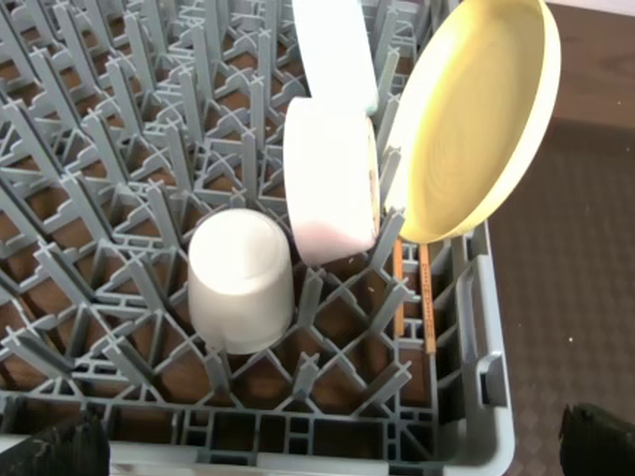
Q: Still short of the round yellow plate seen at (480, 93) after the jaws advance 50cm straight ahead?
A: No.
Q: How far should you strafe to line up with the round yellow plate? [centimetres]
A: I'd say 11.1cm right.
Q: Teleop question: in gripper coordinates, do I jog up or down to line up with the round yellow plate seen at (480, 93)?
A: Go up.
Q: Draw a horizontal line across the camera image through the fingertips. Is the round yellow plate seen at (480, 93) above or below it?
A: In the camera image, the round yellow plate seen at (480, 93) is above the fingertips.
